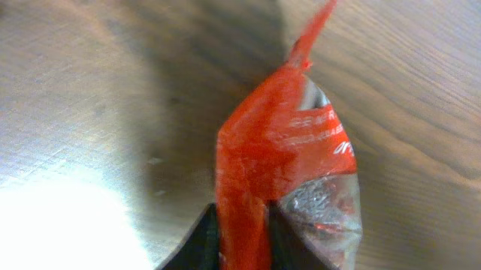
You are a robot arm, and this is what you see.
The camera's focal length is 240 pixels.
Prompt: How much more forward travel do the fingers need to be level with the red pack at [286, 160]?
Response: ~4.4 cm

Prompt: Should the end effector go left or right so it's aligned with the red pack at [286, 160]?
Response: right

